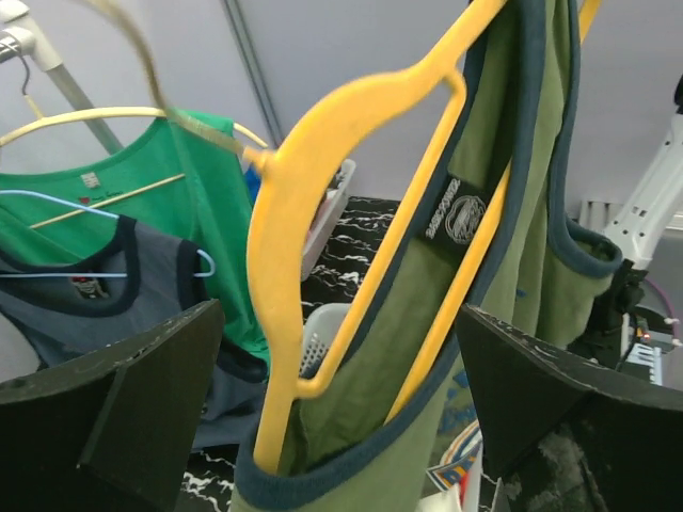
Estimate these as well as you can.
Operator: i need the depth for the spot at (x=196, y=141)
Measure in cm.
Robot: 48.9 centimeters.
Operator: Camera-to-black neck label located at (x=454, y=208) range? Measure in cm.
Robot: 20.8 centimeters.
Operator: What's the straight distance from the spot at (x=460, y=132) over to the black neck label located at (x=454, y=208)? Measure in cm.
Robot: 3.7 centimeters.
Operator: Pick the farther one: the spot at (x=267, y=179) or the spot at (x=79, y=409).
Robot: The spot at (x=267, y=179).
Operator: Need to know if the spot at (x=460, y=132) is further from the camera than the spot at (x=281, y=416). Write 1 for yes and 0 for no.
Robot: 1
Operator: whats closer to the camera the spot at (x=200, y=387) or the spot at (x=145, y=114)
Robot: The spot at (x=200, y=387).
